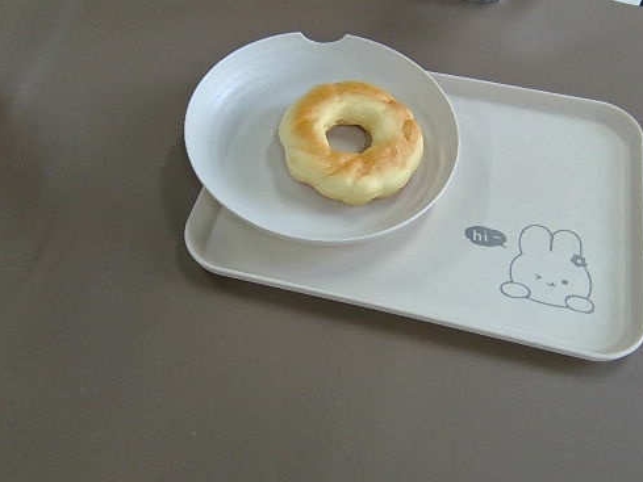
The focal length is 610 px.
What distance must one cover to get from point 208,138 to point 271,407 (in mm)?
202

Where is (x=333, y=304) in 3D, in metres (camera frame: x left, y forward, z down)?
(-0.008, 0.400, 0.042)

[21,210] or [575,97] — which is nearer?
[21,210]

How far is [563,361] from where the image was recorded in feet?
1.24

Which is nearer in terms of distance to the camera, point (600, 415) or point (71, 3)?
point (600, 415)

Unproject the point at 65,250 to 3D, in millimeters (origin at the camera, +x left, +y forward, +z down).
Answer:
(180, 425, 6)

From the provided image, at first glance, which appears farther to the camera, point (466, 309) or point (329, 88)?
point (329, 88)

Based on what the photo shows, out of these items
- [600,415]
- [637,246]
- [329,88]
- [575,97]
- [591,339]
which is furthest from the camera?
[575,97]

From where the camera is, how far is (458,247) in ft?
1.38

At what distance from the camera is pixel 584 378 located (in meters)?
0.37

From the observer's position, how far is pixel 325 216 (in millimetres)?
429

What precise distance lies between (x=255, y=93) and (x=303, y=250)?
14.2cm

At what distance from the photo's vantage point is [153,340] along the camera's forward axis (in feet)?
1.27

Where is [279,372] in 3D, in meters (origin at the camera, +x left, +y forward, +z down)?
(0.026, 0.375, 0.082)

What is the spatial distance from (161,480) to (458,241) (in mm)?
245

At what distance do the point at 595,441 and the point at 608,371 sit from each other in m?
0.05

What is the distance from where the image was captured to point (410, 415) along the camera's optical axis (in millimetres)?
360

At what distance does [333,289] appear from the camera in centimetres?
40.4

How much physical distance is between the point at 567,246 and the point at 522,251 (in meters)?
0.03

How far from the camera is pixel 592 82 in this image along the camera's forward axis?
0.51m

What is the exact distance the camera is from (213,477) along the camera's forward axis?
34.1cm

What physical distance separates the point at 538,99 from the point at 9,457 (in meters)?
0.45

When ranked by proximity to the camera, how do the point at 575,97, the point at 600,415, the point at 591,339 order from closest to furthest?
the point at 600,415 < the point at 591,339 < the point at 575,97
